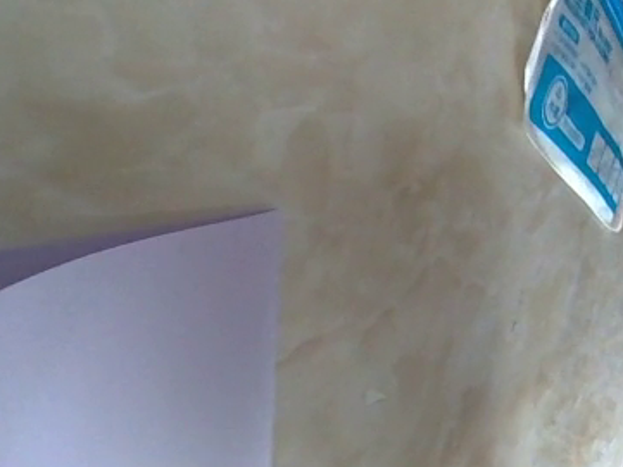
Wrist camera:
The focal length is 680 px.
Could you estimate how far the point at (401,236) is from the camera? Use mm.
220
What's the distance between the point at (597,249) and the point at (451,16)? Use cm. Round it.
23
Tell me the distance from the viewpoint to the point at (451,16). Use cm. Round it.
22
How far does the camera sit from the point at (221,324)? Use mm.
163
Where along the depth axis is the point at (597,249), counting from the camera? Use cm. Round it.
39
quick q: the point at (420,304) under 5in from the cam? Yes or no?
no
